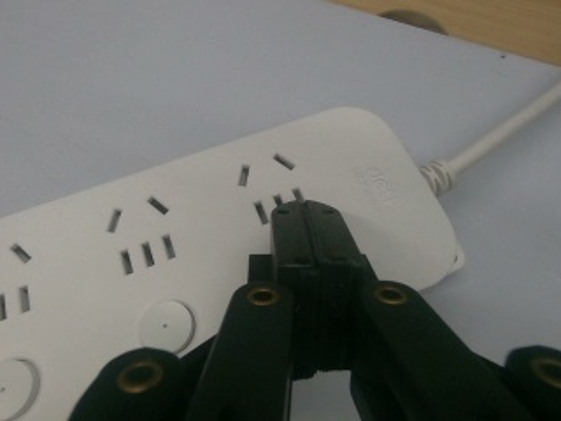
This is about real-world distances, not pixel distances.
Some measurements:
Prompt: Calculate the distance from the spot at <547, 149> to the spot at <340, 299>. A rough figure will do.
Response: About 153 millimeters apart.

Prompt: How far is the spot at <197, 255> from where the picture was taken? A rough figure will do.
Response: It's about 113 millimeters away.

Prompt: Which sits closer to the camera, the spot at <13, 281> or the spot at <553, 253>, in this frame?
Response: The spot at <13, 281> is nearer.

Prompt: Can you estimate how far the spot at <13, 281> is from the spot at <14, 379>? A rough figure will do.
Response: Close to 28 millimeters.

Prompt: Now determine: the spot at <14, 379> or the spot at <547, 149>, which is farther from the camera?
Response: My answer is the spot at <547, 149>.

